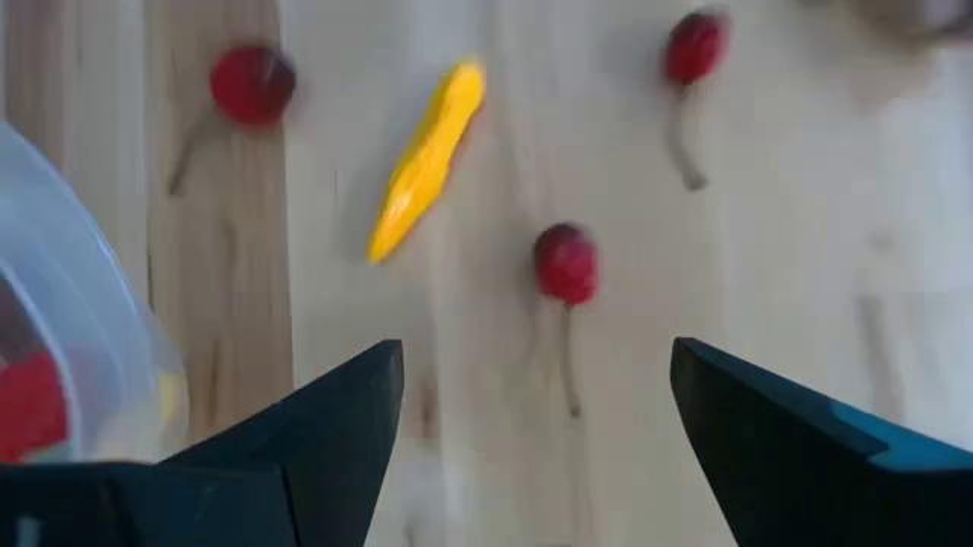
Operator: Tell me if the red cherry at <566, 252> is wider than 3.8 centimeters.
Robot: no
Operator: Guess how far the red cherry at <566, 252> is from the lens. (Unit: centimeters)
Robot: 13.8 centimeters
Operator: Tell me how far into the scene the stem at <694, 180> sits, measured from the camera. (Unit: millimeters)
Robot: 155 millimeters
